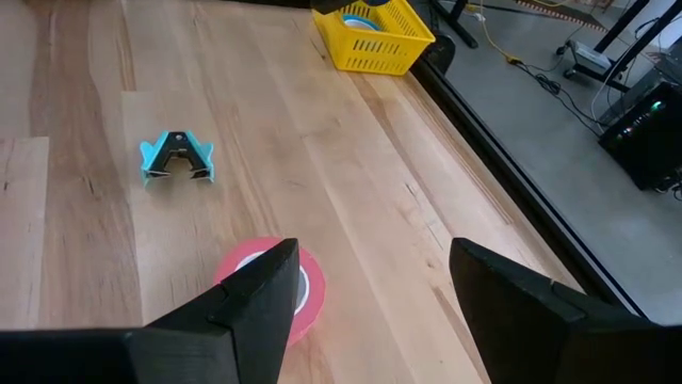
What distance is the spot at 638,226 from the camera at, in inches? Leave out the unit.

76.1

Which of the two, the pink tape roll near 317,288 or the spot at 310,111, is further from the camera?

spot at 310,111

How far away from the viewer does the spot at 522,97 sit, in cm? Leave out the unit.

251.9

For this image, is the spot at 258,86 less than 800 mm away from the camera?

yes

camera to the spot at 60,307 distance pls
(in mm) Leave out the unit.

176

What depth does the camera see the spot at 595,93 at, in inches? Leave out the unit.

116.5

